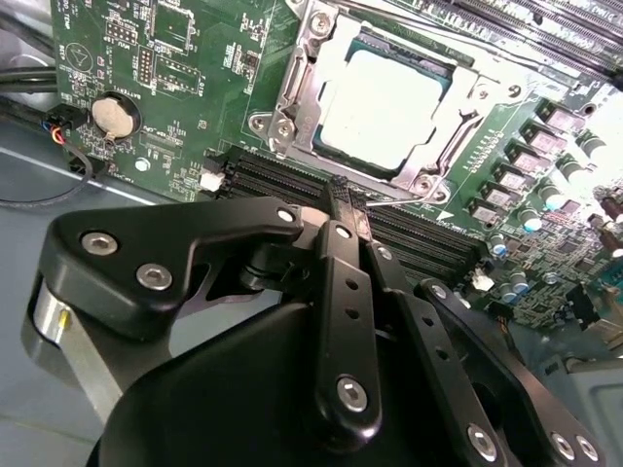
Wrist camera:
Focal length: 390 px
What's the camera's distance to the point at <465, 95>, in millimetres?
153 mm
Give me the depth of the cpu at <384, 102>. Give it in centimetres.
15.8 cm
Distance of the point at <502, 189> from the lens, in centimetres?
17.8 cm
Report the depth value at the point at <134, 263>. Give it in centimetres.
7.3 cm
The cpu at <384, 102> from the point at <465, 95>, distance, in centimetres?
3.2 cm
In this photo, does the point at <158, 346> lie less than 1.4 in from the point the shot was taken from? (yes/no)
no
